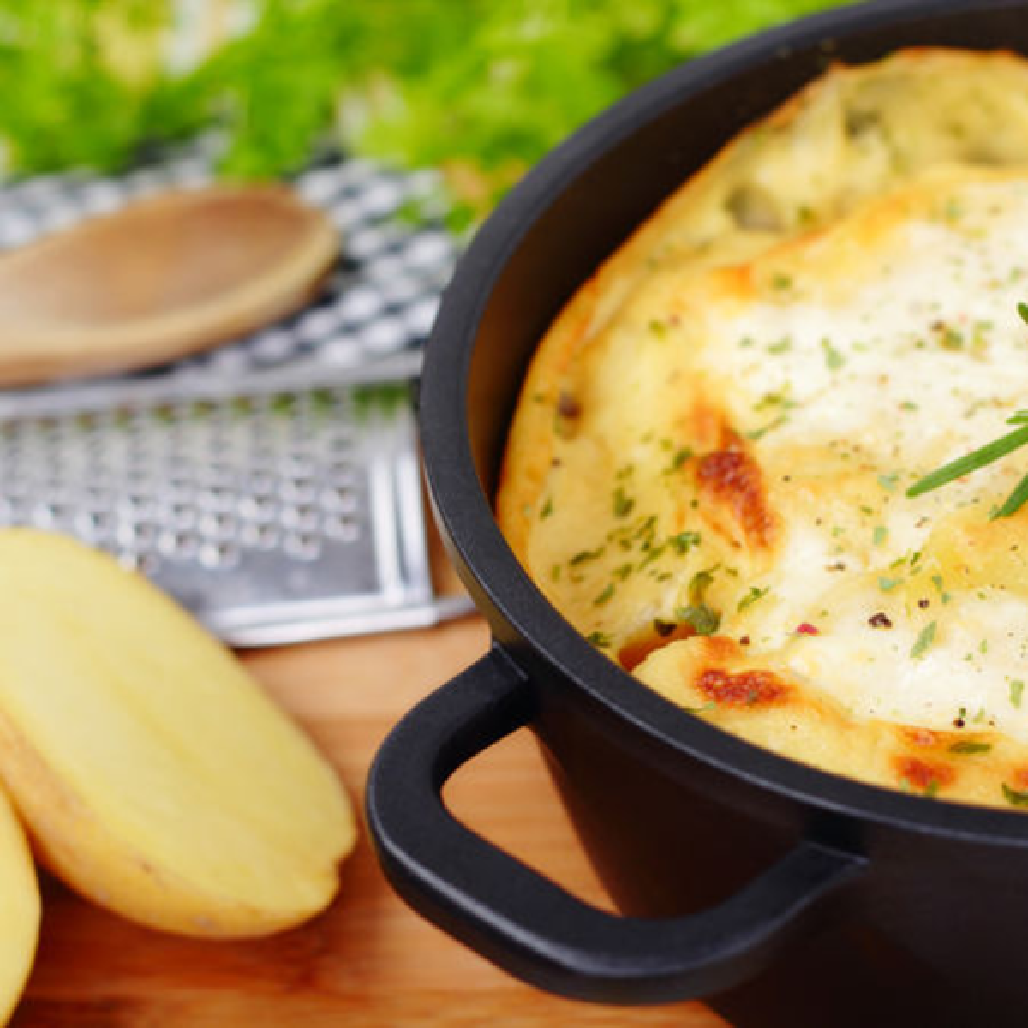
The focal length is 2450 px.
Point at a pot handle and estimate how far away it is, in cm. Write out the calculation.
Pixel: (545, 907)
Endpoints: (370, 776), (765, 965)
Size in the image = sqrt((765 - 370)^2 + (965 - 776)^2) = 438 px
Actual size: about 5.9 cm
Distance = focal length * actual size / size in the image = 2450 * 5.9 / 438 = 33.0 cm
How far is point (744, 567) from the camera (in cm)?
40.0
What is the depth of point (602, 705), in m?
0.343
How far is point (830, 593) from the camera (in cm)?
39.1
